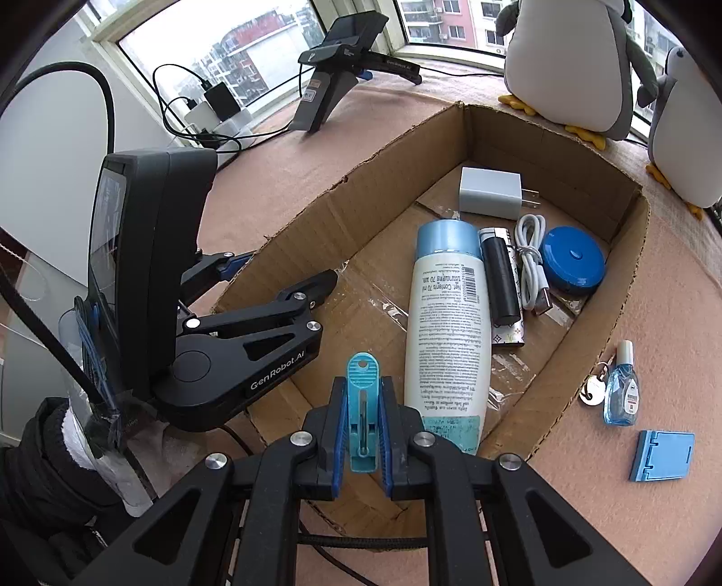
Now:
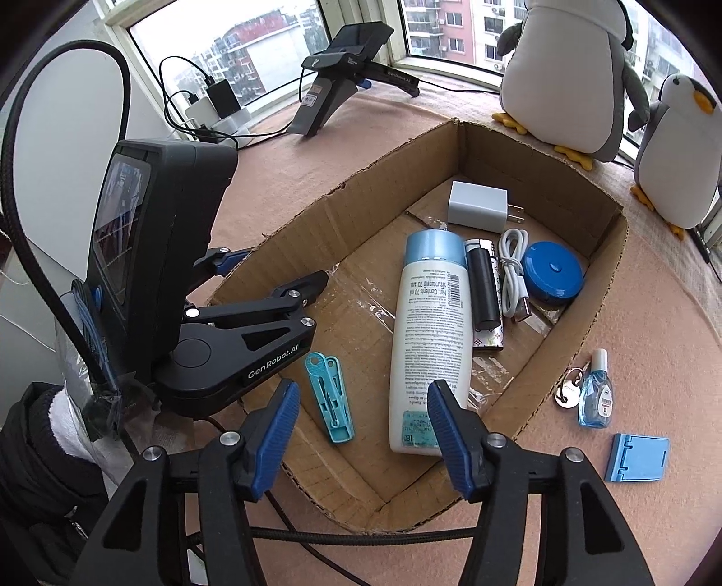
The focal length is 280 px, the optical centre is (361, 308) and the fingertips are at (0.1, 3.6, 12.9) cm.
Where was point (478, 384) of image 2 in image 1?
[498, 384]
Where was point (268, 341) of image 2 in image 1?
[271, 348]
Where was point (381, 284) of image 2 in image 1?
[392, 281]
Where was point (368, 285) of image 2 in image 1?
[379, 282]
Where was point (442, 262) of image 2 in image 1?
[456, 254]
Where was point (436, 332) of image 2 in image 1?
[451, 331]
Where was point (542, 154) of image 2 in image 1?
[553, 133]
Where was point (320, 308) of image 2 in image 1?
[330, 309]
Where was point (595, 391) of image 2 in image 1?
[621, 387]
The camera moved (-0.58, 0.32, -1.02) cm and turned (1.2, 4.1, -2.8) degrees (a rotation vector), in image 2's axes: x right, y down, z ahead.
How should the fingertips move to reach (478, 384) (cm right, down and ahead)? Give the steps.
In image 1: (498, 384)
Lens distortion: too large to triangulate
Estimated depth ≈ 16.2 cm
Right of the camera ≈ 7.4 cm
Down from the camera ≈ 4.8 cm
From the fingertips = (right, down, depth) - fingertips = (7.4, 4.8, 16.2) - (0.1, 3.6, 12.9) = (7.3, 1.2, 3.3) cm
Would closing now pinch that exact spot? no
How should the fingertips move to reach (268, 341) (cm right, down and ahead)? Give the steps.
In image 1: (271, 348)
Lens distortion: small
Without the rotation = (271, 348) rotated by (-1.2, -4.1, 2.8) degrees = (246, 350)
Parallax in x = 246 - 268 = -22 px
Pixels from centre = 246 - 361 = -115 px
Depth = (focal length × move right - pixels from centre × move ahead) / parallax = (280 × (-0.58) - (-115) × (-1.02)) / (-22) = (-162.4 - 117.3) / (-22) = -279.7 / (-22) = 12.7 cm
Right of the camera ≈ -4.4 cm
Down from the camera ≈ 1.5 cm
From the fingertips = (right, down, depth) - fingertips = (-4.4, 1.5, 12.7) - (0.1, 3.6, 12.9) = (-4.5, -2.1, -0.2) cm
Would closing now pinch that exact spot? no
